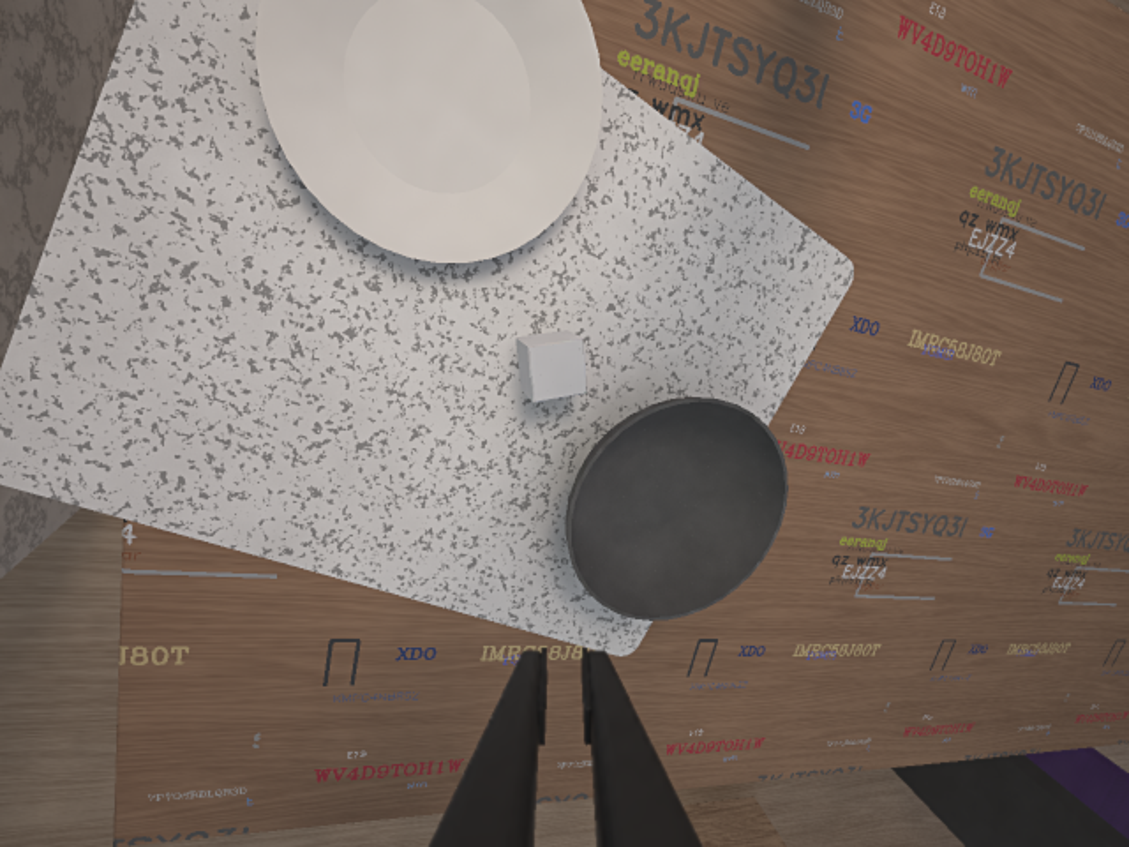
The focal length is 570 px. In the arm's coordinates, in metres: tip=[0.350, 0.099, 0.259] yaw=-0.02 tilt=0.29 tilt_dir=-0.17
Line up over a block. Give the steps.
Block: at (551, 366)
Spot straight below the gripper: (436, 356)
Offset right in the image ≈ 0.072 m
Offset up in the image ≈ -0.004 m
Image right, in the arm's axes = (cos(yaw), sin(yaw)) = (cos(-0.02), sin(-0.02)) = (1.000, -0.020)
Image up, in the arm's axes = (-sin(yaw), cos(yaw)) = (0.020, 1.000)
Move = offset right · image right + offset up · image up = 0.072 · (1.000, -0.020) + (-0.004) · (0.020, 1.000) = (0.072, -0.005) m
New position = tip + move = (0.350, 0.099) + (0.072, -0.005) = (0.422, 0.094) m
Length of the move = √(0.072² + (-0.005)²) = 0.072 m
Lined up before the move (within 0.02 m)? 0.072 ≥ 0.02, so no
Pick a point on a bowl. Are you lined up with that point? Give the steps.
Bowl: at (676, 507)
Spot straight below the gripper: (436, 356)
Offset right in the image ≈ 0.191 m
Offset up in the image ≈ -0.142 m
Image right, in the arm's axes = (cos(yaw), sin(yaw)) = (cos(-0.02), sin(-0.02)) = (1.000, -0.020)
Image up, in the arm's axes = (-sin(yaw), cos(yaw)) = (0.020, 1.000)
Move = offset right · image right + offset up · image up = 0.191 · (1.000, -0.020) + (-0.142) · (0.020, 1.000) = (0.188, -0.146) m
New position = tip + move = (0.350, 0.099) + (0.188, -0.146) = (0.538, -0.047) m
Length of the move = √(0.188² + (-0.146)²) = 0.238 m
Lined up (within 0.02 m)? 0.238 ≥ 0.02, so no
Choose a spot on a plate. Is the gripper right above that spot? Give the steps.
Plate: at (434, 115)
Spot straight below the gripper: (436, 356)
Offset right in the image ≈ 0.010 m
Offset up in the image ≈ 0.150 m
Image right, in the arm's axes = (cos(yaw), sin(yaw)) = (cos(-0.02), sin(-0.02)) = (1.000, -0.020)
Image up, in the arm's axes = (-sin(yaw), cos(yaw)) = (0.020, 1.000)
Move = offset right · image right + offset up · image up = 0.010 · (1.000, -0.020) + 0.150 · (0.020, 1.000) = (0.013, 0.150) m
New position = tip + move = (0.350, 0.099) + (0.013, 0.150) = (0.363, 0.249) m
Length of the move = √(0.013² + 0.150²) = 0.151 m
Lined up (within 0.02 m)? 0.151 ≥ 0.02, so no
